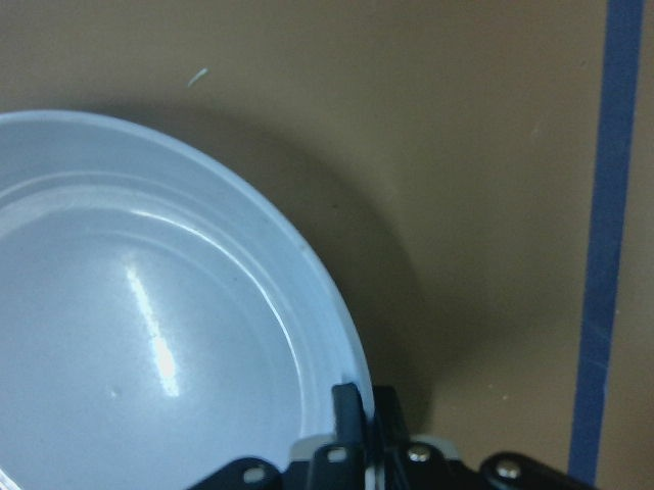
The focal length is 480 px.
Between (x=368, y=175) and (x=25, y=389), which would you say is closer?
(x=368, y=175)

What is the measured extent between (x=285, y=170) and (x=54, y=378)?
0.392ft

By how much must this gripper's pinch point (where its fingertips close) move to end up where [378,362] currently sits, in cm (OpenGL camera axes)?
(0.5, 1.7, -0.5)

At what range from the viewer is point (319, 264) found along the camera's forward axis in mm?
148

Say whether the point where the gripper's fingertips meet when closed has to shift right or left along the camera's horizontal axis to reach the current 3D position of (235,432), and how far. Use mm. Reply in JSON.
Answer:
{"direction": "left", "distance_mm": 46}

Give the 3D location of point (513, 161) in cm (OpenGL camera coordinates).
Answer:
(5.6, 2.5, -14.5)

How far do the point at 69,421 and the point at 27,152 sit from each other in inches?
4.03

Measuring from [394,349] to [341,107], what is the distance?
8.2 centimetres

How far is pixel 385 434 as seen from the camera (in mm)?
127

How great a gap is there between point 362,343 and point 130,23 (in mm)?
128

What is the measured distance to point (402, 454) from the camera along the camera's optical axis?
113 mm

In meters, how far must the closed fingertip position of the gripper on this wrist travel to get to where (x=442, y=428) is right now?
0.030

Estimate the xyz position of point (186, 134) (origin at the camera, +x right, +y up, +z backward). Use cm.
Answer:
(-4.6, 3.6, -15.4)

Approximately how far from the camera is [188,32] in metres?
0.147

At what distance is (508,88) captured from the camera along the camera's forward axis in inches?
5.53

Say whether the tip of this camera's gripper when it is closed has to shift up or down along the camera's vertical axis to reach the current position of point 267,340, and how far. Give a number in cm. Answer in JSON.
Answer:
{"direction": "up", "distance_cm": 2.4}

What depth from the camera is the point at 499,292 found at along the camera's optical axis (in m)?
0.155

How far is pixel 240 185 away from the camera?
151 mm

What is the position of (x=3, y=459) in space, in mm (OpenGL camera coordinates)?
(-130, -86, -188)

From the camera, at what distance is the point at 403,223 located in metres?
0.153

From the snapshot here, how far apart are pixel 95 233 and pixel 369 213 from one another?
95 millimetres

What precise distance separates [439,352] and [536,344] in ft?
0.104

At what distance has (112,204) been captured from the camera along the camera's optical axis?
0.163 meters

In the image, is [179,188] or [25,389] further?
[25,389]

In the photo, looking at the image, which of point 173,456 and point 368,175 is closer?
point 368,175
